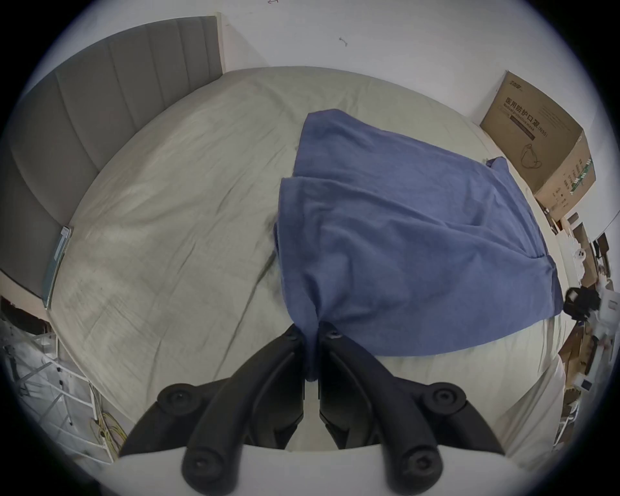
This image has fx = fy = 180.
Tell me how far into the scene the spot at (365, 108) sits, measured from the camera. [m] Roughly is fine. roughly 0.32 m
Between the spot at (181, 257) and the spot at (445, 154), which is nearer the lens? the spot at (181, 257)
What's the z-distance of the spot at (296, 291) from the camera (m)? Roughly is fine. roughly 0.13 m
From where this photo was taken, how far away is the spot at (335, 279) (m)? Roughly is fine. roughly 0.14 m
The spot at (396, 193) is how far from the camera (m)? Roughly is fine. roughly 0.19 m
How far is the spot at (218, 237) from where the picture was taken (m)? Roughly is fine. roughly 0.15 m
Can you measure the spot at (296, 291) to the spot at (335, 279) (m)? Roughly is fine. roughly 0.03 m
